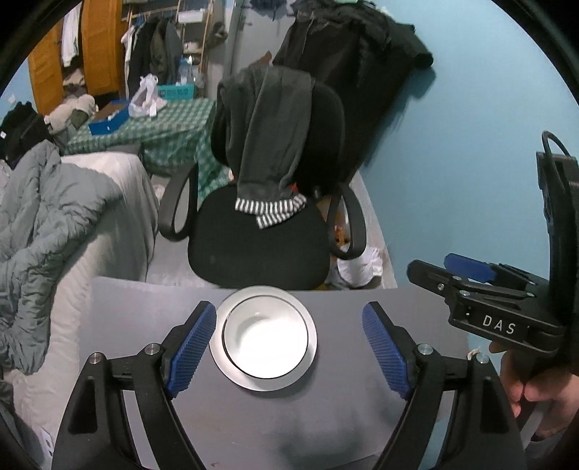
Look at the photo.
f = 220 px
> At which pixel can you see a blue wall, and how far away, in inches? It may not be in the frame, in which case answer "n/a".
[452, 163], 21.2 inches
> What's the camera depth reading for the spot at [285, 366], in inches? Answer in a sentence.
Measured from the camera, the spot at [285, 366] is 9.8 inches away.
> Locate a grey table with one point. It may not be in the frame, in which case answer "n/a".
[145, 318]
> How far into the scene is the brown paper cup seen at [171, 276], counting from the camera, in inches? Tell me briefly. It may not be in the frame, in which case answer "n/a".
n/a
